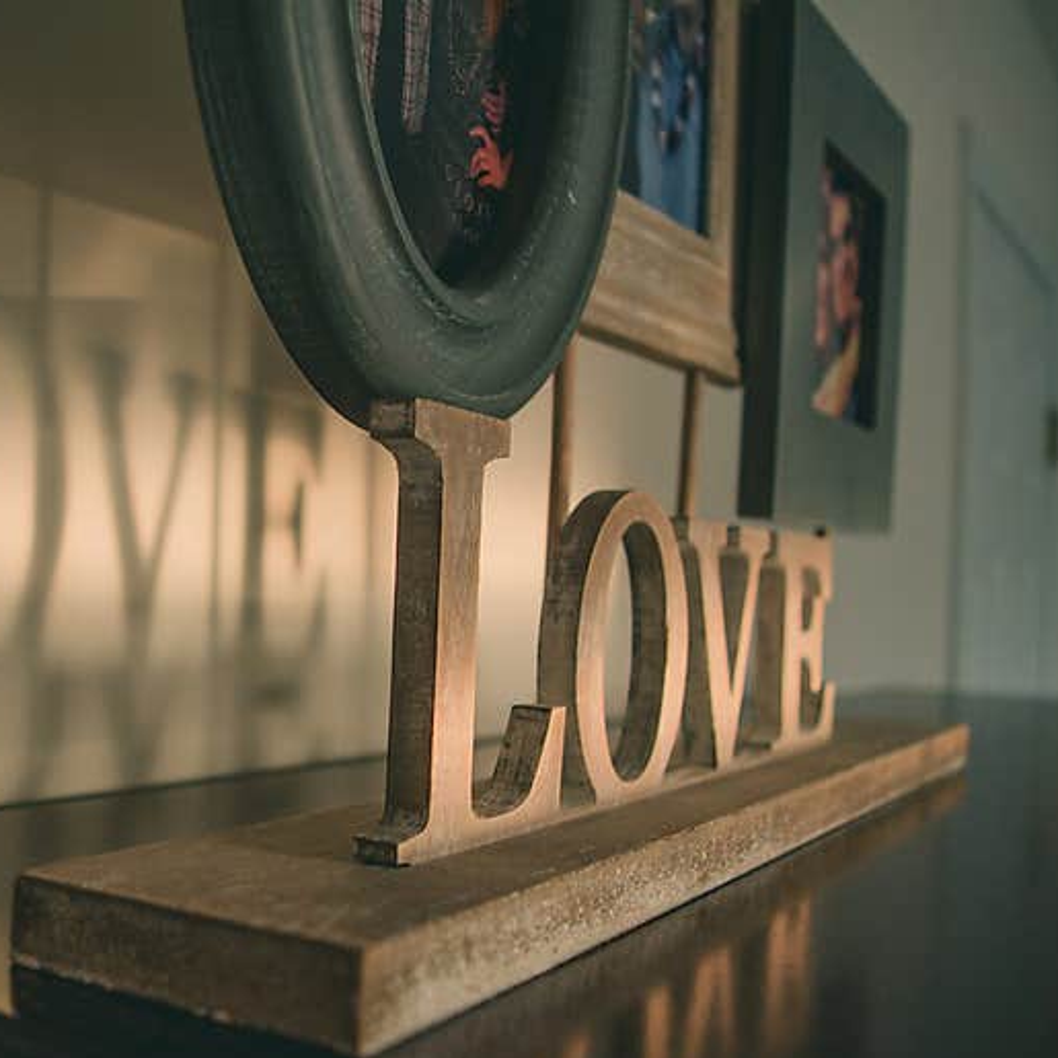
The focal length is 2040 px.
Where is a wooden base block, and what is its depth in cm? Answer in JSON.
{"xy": [448, 911], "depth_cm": 49.4}
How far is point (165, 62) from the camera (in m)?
0.815
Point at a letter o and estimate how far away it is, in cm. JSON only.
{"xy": [590, 639], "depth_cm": 61.9}
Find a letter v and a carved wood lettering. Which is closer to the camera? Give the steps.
Letter v: at (713, 633), depth ≈ 72.2 cm
Carved wood lettering: at (565, 738), depth ≈ 63.1 cm
Comparison: 63.1 < 72.2
Closer: carved wood lettering
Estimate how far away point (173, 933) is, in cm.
48.7
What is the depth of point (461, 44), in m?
0.578
